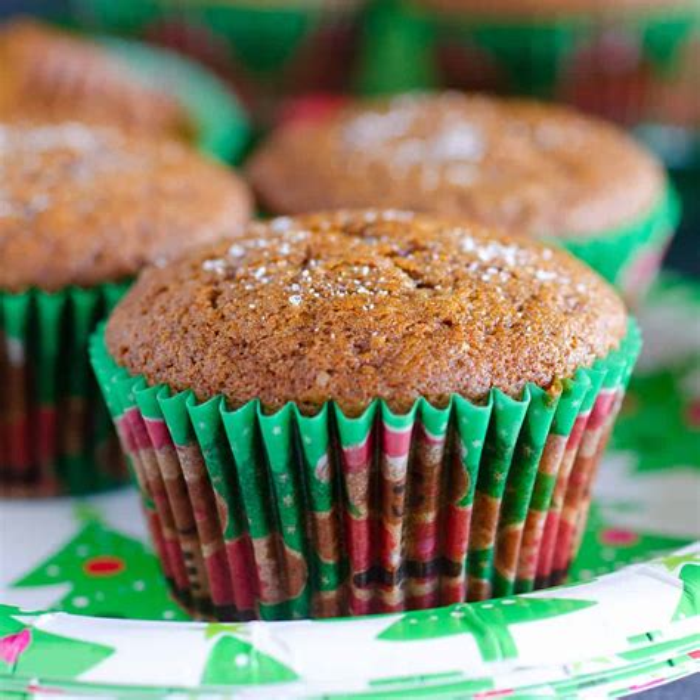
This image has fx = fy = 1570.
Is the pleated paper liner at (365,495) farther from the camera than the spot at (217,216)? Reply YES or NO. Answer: NO.
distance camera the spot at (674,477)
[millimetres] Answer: 250 mm.
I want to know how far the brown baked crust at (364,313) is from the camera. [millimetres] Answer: 196 mm.
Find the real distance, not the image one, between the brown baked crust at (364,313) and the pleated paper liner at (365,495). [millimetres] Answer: 23 mm.
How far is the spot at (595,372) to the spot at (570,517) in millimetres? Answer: 25 mm.
